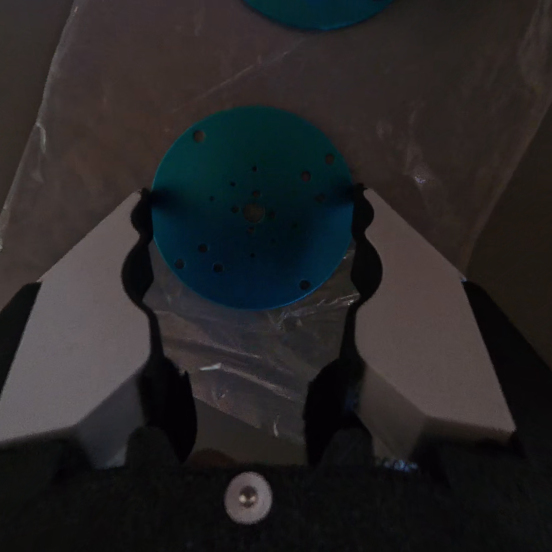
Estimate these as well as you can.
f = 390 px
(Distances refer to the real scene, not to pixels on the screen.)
distance from the spot at (x=112, y=40) to the spot at (x=503, y=137) is roughly 15 cm
The camera's distance to the spot at (x=66, y=414) comes out to 6 cm.
The camera sees the spot at (x=112, y=40) at a depth of 13 cm.
